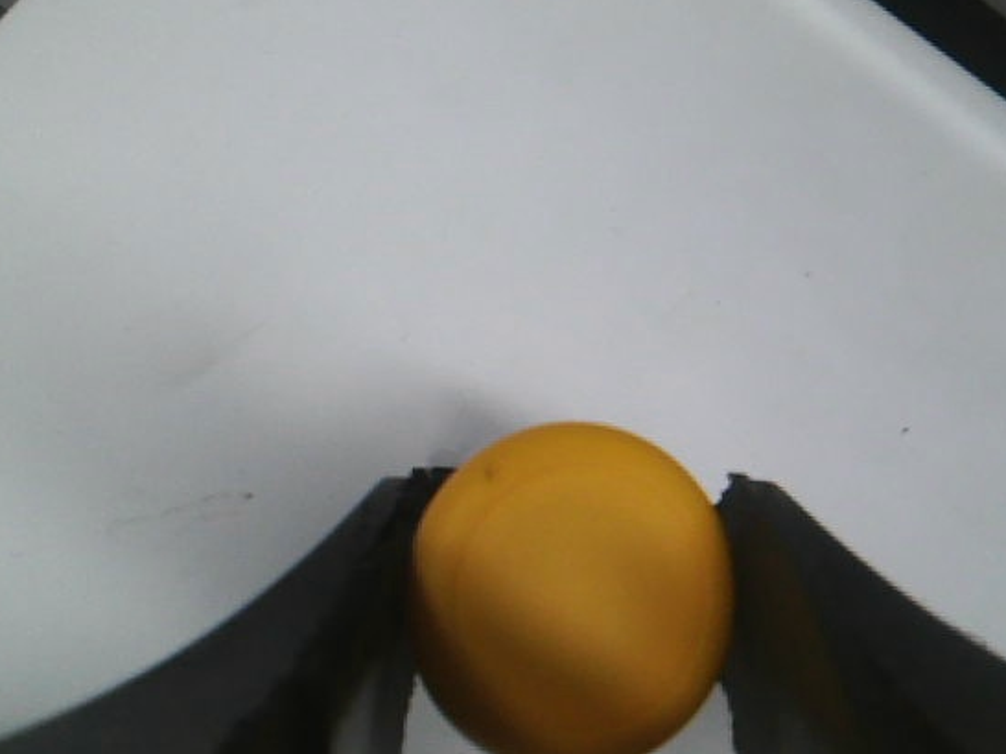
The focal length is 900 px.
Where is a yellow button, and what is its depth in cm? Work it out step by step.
Pixel: (575, 576)
Edges: (413, 598), (732, 598)
Span in the image = 732 - 413 = 319 px
Actual span ≈ 3.8 cm
Depth = focal length * actual span / span in the image = 900 * 3.8 / 319 = 10.7 cm
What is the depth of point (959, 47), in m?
0.223
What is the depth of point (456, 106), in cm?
19.1
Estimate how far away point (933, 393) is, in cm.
20.4
